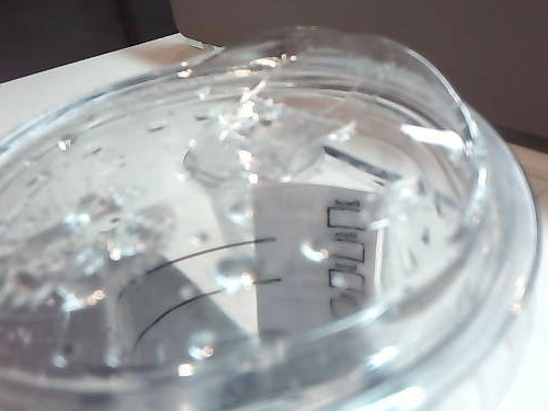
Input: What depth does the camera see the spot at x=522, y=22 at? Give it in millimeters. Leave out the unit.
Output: 442
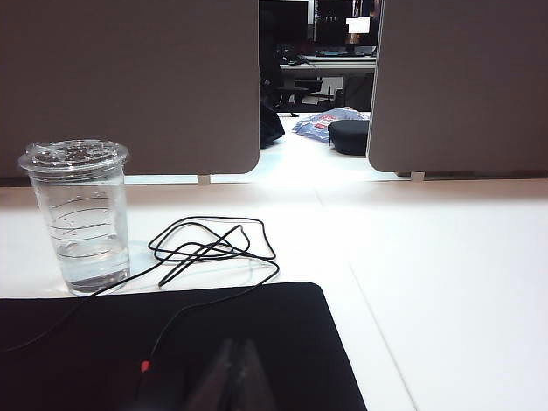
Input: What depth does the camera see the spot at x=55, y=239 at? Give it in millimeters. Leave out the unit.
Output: 393
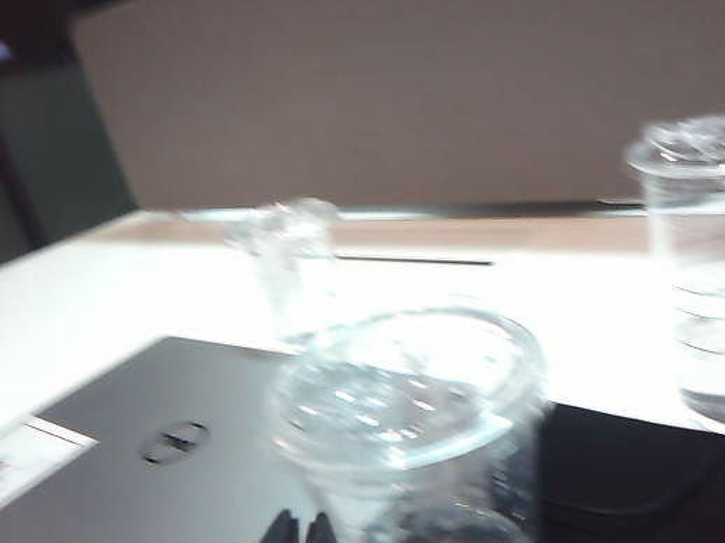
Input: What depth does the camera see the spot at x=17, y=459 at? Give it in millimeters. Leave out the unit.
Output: 433
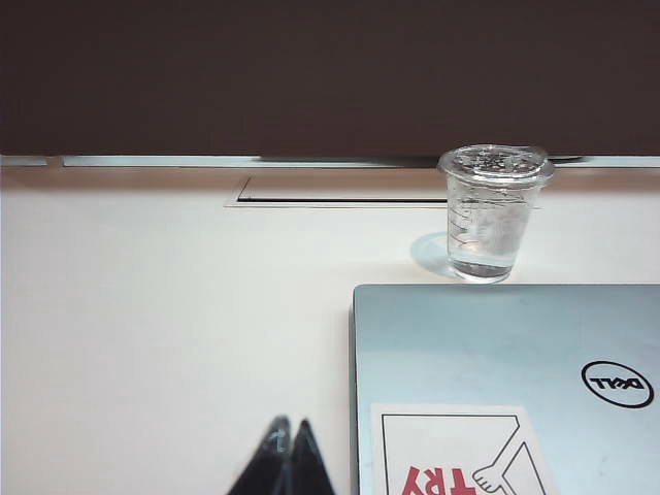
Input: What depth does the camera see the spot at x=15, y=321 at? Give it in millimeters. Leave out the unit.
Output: 389
